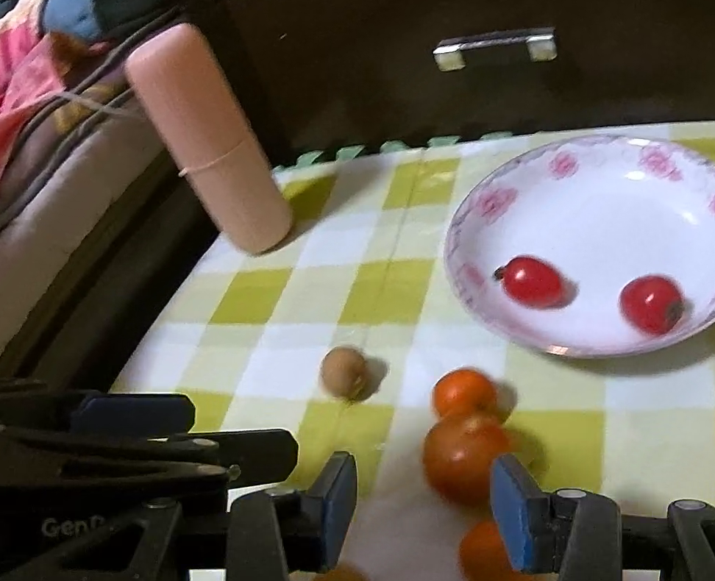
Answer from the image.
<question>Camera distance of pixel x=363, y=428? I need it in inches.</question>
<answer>11in.</answer>
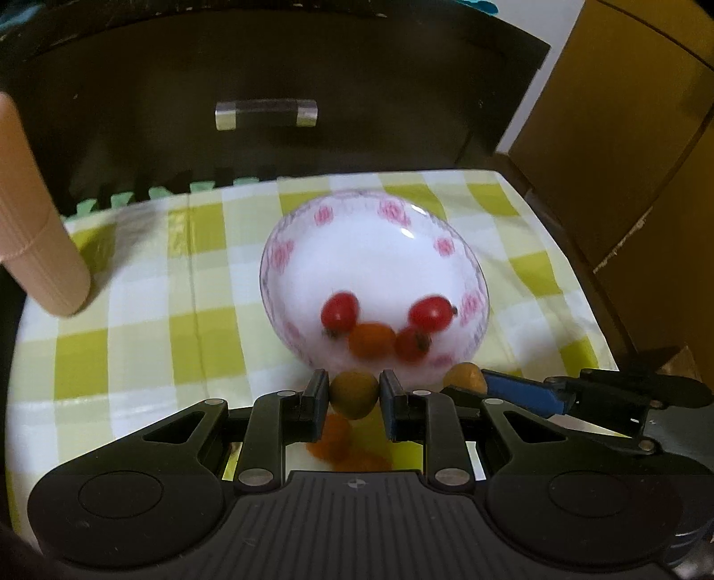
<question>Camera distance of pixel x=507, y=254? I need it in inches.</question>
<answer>13in.</answer>
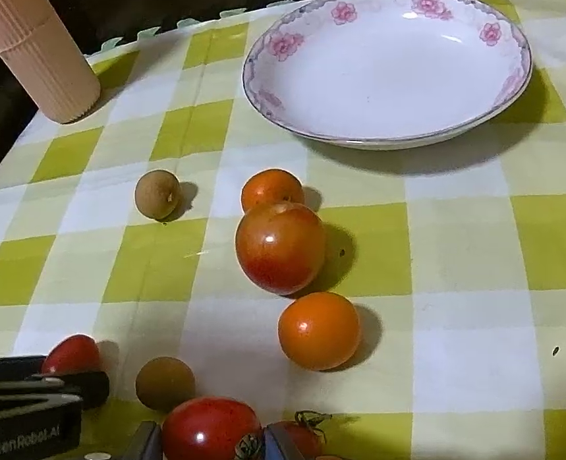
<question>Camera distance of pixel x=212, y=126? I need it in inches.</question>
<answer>13in.</answer>
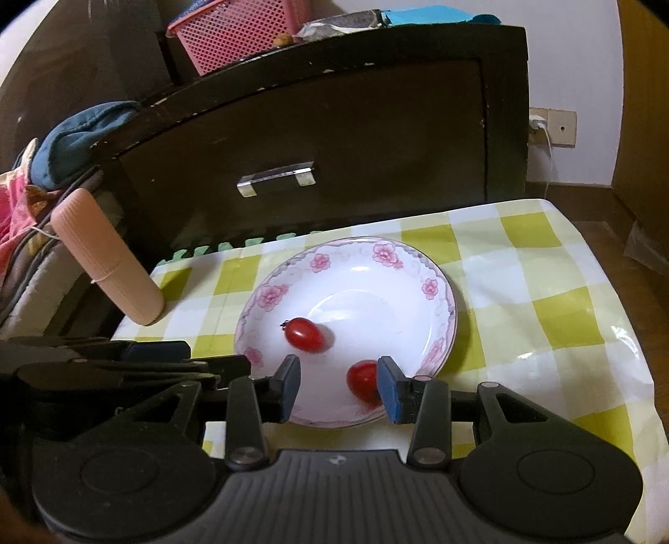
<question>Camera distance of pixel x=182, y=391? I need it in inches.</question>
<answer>3in.</answer>
